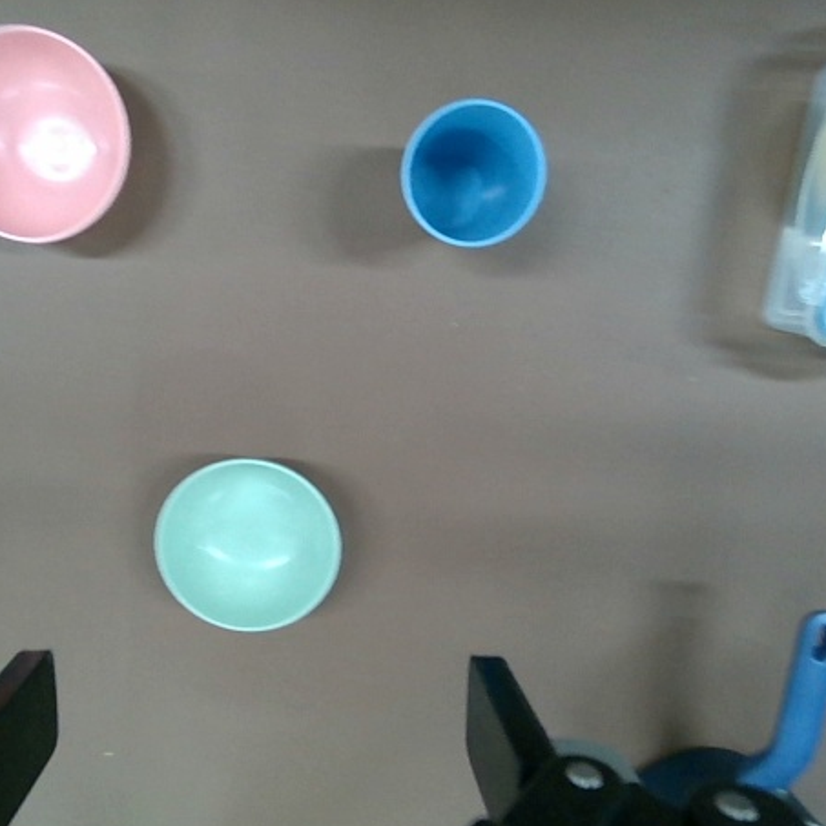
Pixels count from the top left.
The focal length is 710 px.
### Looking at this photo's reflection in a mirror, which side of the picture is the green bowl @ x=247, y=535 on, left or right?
Right.

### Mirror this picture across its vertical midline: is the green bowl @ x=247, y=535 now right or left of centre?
Right.

